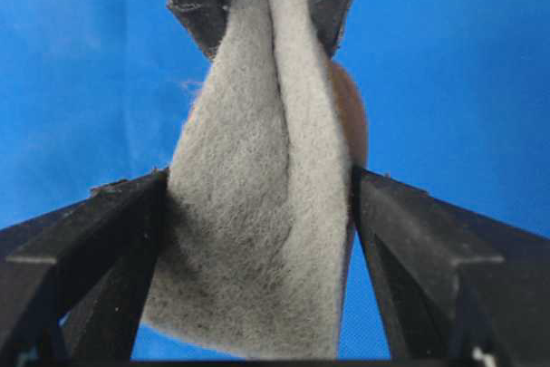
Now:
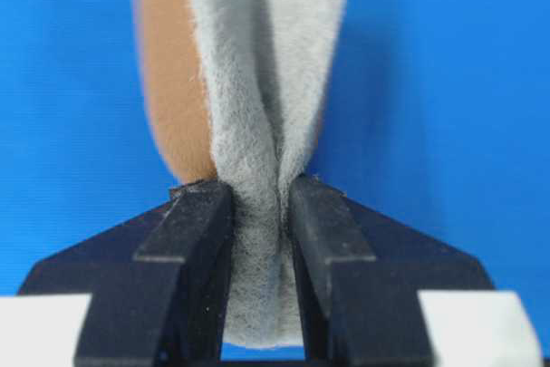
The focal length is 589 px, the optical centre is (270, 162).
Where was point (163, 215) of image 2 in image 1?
on the gripper
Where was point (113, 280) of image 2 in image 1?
on the gripper
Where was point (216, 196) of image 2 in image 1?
on the gripper
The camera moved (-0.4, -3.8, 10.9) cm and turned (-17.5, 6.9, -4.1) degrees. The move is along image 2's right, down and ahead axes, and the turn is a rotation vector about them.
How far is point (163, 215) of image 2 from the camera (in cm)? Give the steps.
Match in image 1: it moves with the camera, so can't triangulate
Estimated depth ≈ 11.0 cm
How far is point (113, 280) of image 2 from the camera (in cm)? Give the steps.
Match in image 1: it moves with the camera, so can't triangulate
Estimated depth ≈ 7.9 cm
